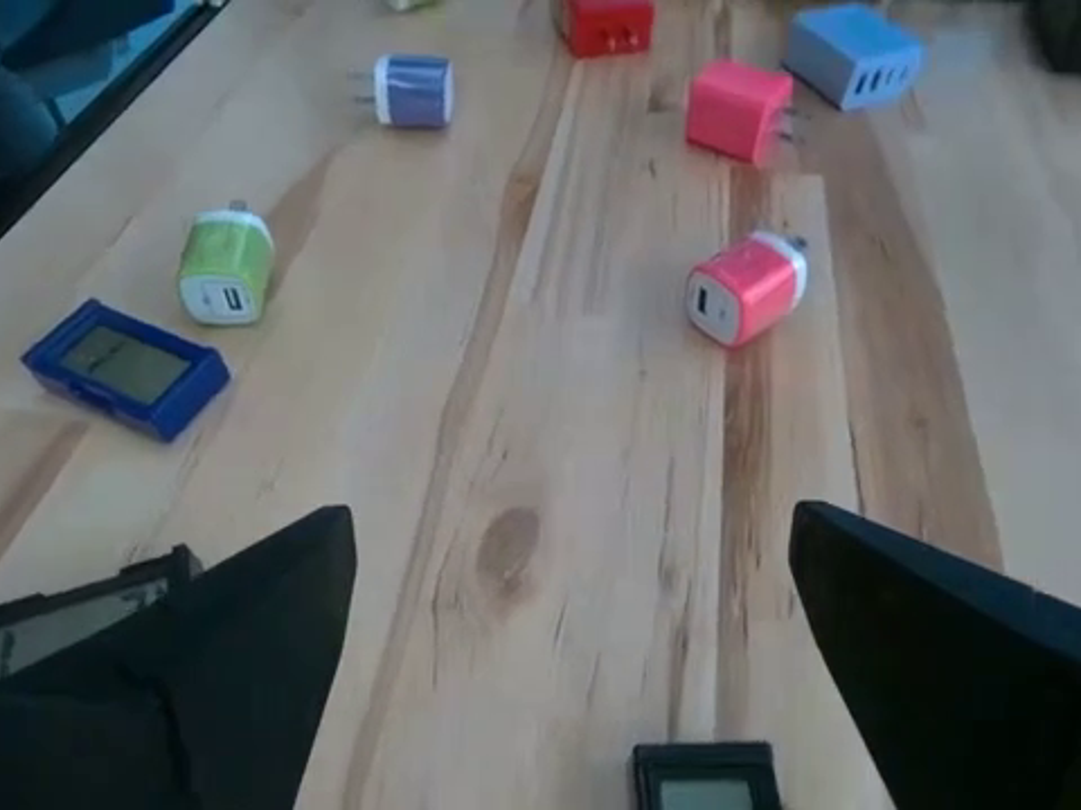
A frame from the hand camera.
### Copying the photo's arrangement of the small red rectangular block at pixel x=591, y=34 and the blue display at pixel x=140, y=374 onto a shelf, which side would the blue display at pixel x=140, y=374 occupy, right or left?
left

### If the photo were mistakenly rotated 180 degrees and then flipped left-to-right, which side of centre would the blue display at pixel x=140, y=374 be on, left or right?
left

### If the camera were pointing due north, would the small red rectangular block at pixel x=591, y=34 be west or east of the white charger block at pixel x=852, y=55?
west

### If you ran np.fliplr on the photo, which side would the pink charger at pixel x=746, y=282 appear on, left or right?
left

